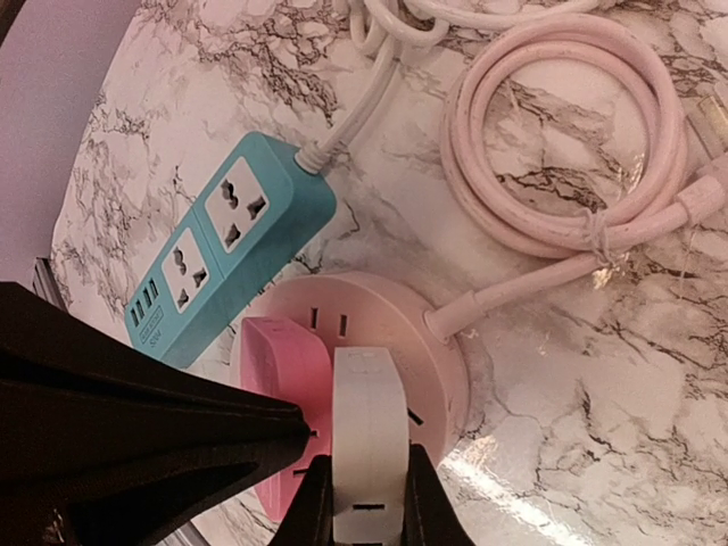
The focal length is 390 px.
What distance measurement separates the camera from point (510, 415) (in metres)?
0.137

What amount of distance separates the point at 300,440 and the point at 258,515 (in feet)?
0.540

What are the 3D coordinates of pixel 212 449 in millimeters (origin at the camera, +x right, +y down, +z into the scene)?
(-28, 35, 68)

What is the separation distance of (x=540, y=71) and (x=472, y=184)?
0.058 m

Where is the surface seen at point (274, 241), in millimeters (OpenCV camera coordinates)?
(-36, -13, 172)

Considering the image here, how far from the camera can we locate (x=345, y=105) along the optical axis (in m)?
0.181

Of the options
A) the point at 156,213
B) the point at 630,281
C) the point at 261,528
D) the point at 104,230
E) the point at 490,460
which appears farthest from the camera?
the point at 104,230

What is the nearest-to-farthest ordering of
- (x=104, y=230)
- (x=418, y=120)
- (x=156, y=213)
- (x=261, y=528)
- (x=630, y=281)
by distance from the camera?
(x=630, y=281) → (x=418, y=120) → (x=261, y=528) → (x=156, y=213) → (x=104, y=230)

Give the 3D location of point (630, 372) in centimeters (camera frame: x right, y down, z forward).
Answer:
(10.0, 3.7, 11.4)

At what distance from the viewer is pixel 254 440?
0.076 meters

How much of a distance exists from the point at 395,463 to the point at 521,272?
9.1 centimetres

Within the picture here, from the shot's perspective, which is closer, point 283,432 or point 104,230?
point 283,432

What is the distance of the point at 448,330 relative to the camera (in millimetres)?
132

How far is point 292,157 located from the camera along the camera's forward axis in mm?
174

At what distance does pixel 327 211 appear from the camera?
0.177 meters

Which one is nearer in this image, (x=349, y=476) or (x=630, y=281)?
(x=349, y=476)

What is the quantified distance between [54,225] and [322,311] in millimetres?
528

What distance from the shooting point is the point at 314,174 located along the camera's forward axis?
0.178 meters

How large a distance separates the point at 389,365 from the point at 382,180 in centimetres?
9.5

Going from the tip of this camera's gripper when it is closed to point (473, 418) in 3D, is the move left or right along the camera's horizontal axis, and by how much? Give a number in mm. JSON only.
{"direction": "right", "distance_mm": 46}

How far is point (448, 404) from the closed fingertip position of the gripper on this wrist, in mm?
41

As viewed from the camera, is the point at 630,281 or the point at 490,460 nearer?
the point at 630,281

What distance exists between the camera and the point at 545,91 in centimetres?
13.3

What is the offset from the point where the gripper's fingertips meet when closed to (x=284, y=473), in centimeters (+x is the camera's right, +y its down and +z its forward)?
(-2.2, 1.0, 1.4)

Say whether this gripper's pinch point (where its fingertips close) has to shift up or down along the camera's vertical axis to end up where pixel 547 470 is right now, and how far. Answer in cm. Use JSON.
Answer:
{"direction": "down", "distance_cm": 2.6}

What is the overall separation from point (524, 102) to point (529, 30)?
32 mm

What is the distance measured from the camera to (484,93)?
146 millimetres
